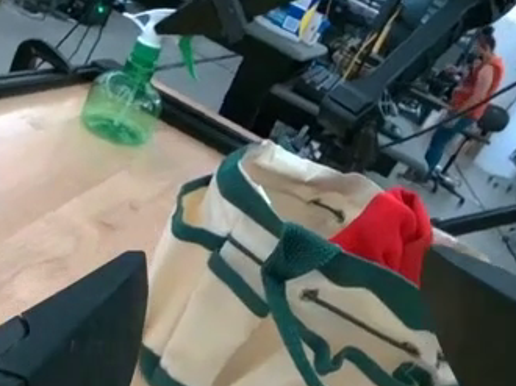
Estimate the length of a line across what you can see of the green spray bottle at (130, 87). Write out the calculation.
True size ≈ 15.7 cm
Edge pixels: (110, 139), (162, 10)
Size in the image = √((162 − 110)² + (139 − 10)²) = 139 px
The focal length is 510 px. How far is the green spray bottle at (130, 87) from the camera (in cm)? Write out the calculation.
Distance = focal length × true size ÷ size in the image = 510 × 15.7 ÷ 139 = 57.6 cm
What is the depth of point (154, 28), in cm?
55.7
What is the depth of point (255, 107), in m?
1.090
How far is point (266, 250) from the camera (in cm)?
24.1
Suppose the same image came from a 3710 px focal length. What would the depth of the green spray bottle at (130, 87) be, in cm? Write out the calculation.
Distance = focal length × true size ÷ size in the image = 3710 × 15.7 ÷ 139 = 419.0 cm
